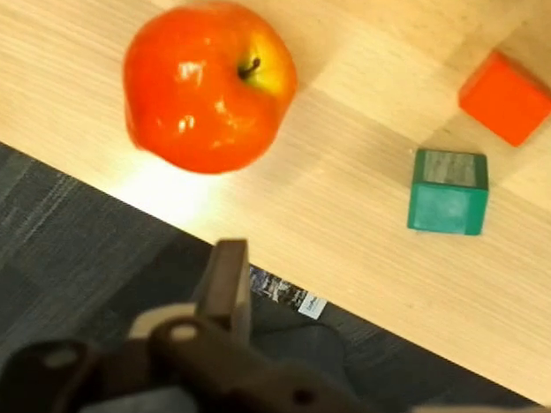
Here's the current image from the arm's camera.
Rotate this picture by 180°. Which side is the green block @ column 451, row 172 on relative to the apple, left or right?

Left

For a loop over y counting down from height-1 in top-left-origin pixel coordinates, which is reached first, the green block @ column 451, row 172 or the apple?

The green block

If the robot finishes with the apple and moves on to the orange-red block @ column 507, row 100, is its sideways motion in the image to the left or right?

Right

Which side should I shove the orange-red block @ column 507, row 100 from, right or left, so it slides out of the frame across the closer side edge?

Left

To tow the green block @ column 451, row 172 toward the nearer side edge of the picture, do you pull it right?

Yes

